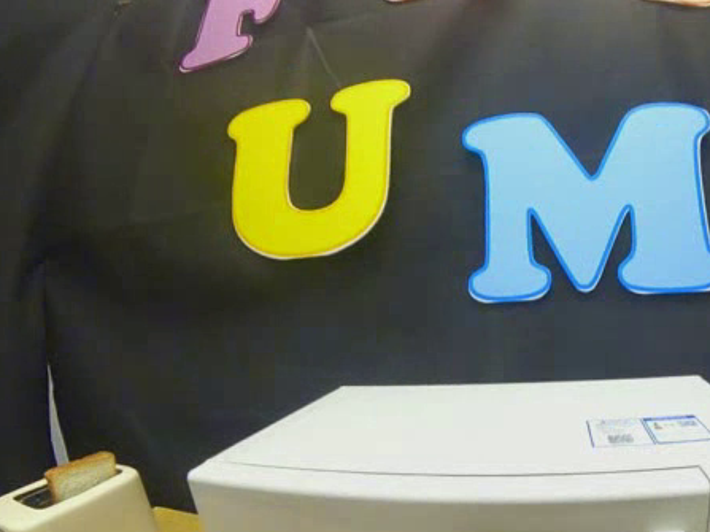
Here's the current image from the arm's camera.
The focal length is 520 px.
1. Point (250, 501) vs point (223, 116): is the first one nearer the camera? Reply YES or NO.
YES
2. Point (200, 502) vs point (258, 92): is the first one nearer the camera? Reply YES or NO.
YES
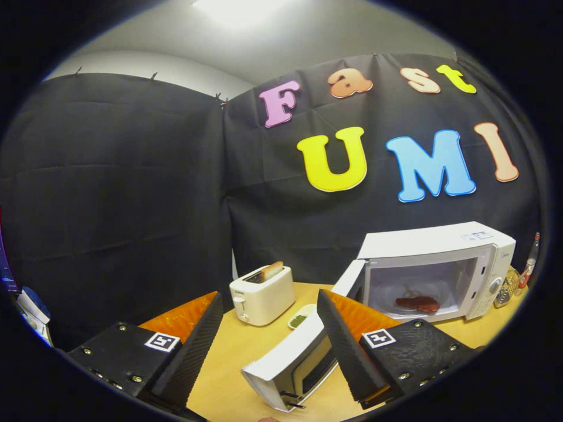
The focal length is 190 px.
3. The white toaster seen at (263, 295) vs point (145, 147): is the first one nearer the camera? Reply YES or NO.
YES
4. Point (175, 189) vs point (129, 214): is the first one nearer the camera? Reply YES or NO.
NO
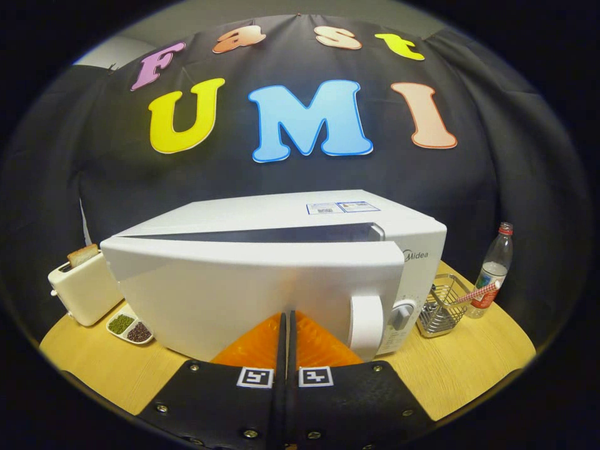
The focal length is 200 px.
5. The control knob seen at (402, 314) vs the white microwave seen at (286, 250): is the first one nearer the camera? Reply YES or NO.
NO
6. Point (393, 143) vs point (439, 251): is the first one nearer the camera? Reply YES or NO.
NO
